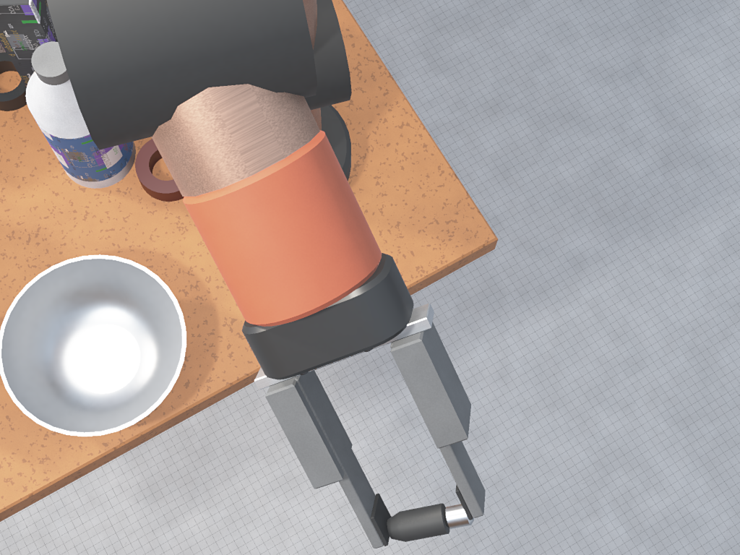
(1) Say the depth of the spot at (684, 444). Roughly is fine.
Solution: 75 inches.
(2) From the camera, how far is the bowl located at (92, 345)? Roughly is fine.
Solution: 38 inches.
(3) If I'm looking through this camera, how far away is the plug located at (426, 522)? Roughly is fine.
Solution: 23 inches.
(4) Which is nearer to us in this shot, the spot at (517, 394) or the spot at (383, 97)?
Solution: The spot at (383, 97).
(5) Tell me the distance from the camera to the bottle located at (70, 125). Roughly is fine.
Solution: 36 inches.
